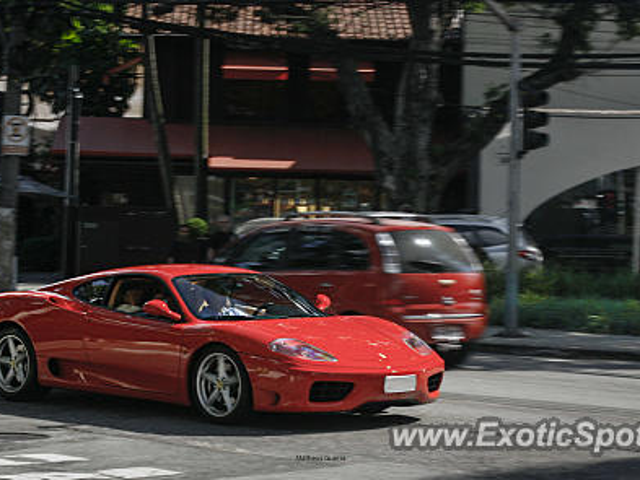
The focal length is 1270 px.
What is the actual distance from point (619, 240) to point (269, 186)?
9.68 metres

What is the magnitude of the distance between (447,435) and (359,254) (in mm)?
5186

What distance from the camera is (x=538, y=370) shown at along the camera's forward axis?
1517 centimetres

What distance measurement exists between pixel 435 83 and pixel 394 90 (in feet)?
38.9

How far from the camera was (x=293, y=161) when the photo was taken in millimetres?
33597

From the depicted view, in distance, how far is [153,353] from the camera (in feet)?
32.8

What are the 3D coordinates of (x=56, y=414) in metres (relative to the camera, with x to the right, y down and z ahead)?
(-2.18, 1.44, 10.40)

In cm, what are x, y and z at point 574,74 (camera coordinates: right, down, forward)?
(461, -302, 2331)

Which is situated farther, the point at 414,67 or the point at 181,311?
the point at 414,67

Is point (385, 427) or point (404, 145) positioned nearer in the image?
point (385, 427)

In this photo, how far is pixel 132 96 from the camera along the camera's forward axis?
40456mm

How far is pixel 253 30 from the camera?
34.2m

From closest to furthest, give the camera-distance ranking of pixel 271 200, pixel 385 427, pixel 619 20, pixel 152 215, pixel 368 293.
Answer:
pixel 385 427 < pixel 368 293 < pixel 619 20 < pixel 152 215 < pixel 271 200

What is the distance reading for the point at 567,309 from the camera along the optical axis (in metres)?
20.6

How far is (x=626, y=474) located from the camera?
7.82 meters

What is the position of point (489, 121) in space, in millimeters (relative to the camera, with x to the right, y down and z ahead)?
(3134, -2203, 23683)

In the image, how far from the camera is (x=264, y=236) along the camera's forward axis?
15.3 meters

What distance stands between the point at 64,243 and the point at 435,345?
1630 centimetres

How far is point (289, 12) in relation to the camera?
24623mm

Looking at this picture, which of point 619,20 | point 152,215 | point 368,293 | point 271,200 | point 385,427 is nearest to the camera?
point 385,427

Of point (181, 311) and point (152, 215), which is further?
point (152, 215)

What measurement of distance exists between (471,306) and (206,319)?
209 inches

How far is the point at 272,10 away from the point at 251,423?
15767 mm
